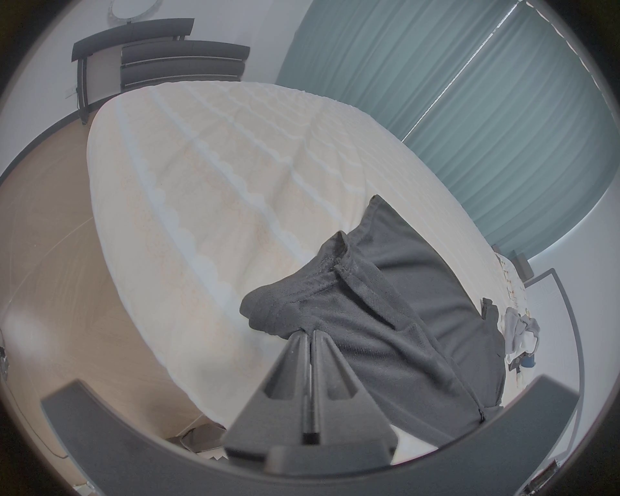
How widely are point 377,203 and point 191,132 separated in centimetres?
29.1

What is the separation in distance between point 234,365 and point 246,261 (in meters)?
0.077

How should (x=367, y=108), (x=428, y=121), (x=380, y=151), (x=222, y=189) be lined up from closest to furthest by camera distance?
(x=222, y=189) < (x=380, y=151) < (x=428, y=121) < (x=367, y=108)

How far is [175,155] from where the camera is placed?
5.60 inches

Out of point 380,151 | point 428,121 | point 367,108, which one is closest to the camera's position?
point 380,151

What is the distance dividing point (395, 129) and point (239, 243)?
1672 millimetres

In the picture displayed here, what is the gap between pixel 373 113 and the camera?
3.940 feet

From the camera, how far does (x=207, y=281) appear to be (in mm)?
109

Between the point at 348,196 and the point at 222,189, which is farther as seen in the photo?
the point at 348,196

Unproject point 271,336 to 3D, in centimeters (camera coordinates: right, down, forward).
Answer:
(-2.6, 6.3, 10.9)

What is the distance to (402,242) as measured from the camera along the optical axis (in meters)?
0.226

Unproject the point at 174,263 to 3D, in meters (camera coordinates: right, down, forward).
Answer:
(-0.100, 0.011, 0.104)

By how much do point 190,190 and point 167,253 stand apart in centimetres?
6.7

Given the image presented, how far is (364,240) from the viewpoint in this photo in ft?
0.633

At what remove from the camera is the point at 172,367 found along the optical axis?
0.072 metres

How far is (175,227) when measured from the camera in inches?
4.51

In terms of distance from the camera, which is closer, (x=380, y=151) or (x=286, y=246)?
(x=286, y=246)

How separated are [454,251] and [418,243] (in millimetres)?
233

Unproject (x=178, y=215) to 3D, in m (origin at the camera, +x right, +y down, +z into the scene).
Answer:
(-0.111, -0.028, 0.119)

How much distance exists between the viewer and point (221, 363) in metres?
0.087

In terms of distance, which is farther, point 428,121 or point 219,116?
point 428,121

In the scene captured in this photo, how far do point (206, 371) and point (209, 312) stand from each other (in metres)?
0.039

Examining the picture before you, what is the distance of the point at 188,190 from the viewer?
13.3 centimetres
